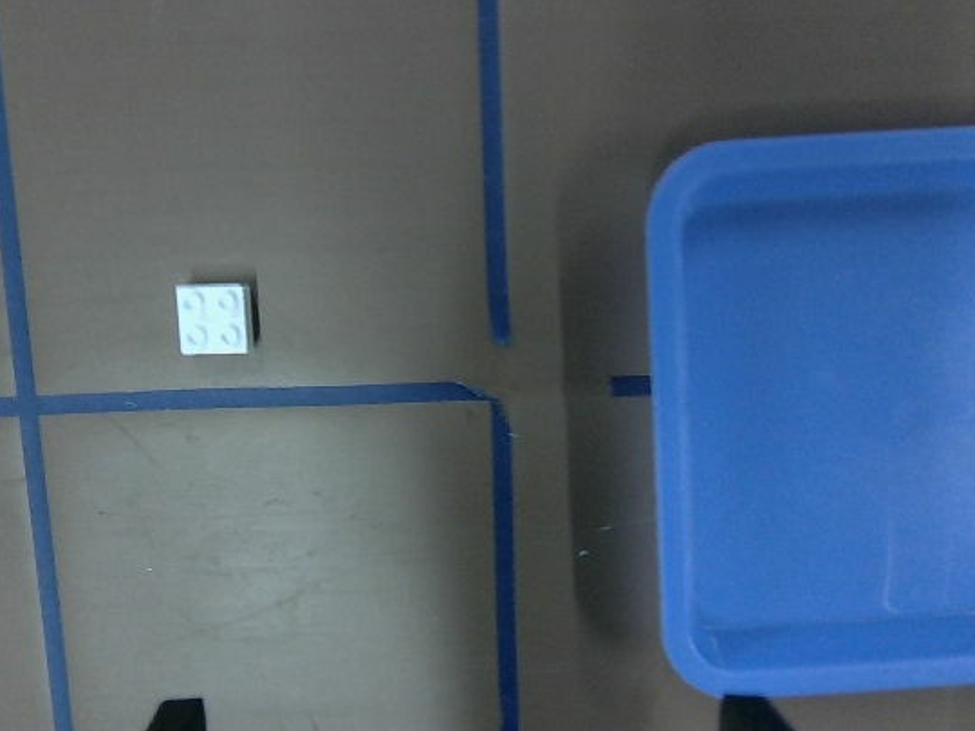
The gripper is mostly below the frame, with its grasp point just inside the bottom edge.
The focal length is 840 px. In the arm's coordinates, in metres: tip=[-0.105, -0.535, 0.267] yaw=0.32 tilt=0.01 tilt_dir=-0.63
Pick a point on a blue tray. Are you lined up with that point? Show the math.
Blue tray: pixel (813, 259)
Where the gripper would land: (427, 454)
Error right in the picture ≈ 0.191 m
Error up in the picture ≈ 0.096 m
Picture right, in the arm's axes = (cos(yaw), sin(yaw)) = (cos(0.32), sin(0.32)) = (0.949, 0.315)
Picture up, in the arm's axes = (-sin(yaw), cos(yaw)) = (-0.315, 0.949)
Move = error right × picture right + error up × picture up = 0.191 × (0.949, 0.315) + 0.096 × (-0.315, 0.949) = (0.151, 0.151) m
Target = tip + move = (-0.105, -0.535) + (0.151, 0.151) = (0.046, -0.384) m
Distance to move = √(0.151² + 0.151²) = 0.214 m
Lined up (within 0.02 m)? 0.214 ≥ 0.02, so no
